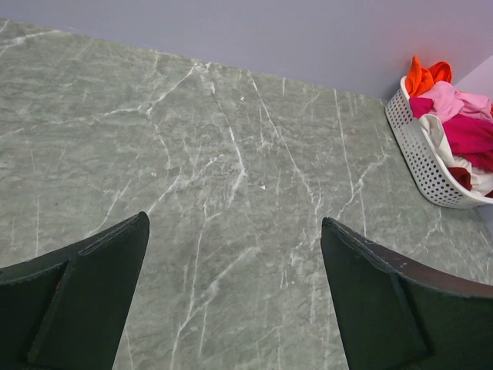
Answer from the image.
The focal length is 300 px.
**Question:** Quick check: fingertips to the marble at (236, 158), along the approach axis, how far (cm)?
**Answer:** Approx. 28.3 cm.

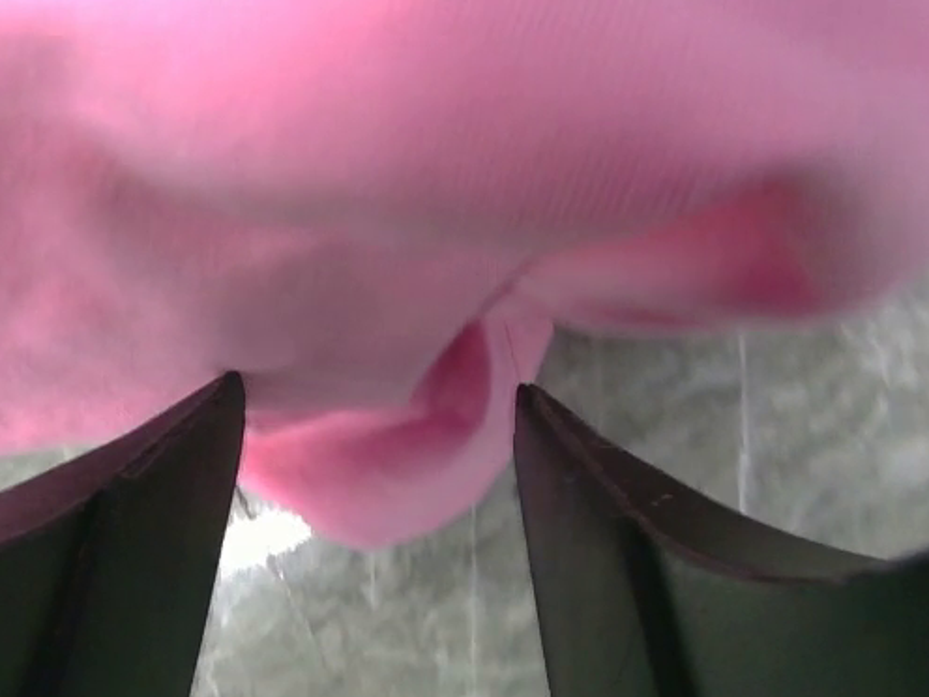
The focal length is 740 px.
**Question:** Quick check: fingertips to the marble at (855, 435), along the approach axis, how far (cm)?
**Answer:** Approx. 2.2 cm.

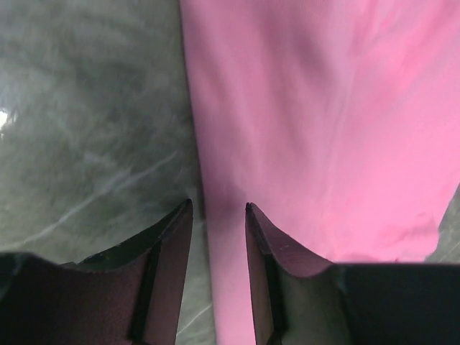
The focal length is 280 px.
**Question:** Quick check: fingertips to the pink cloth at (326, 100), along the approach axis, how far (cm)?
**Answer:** Approx. 4.5 cm.

